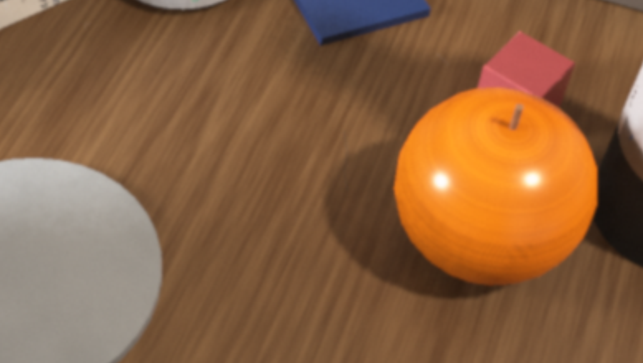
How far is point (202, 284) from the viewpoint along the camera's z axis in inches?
14.81

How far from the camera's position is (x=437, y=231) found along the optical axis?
349mm

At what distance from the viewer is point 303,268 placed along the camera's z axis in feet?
1.255

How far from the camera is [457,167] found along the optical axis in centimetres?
34.1

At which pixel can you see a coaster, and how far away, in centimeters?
(15, 282), 36.7 centimeters

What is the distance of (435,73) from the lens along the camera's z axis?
443mm
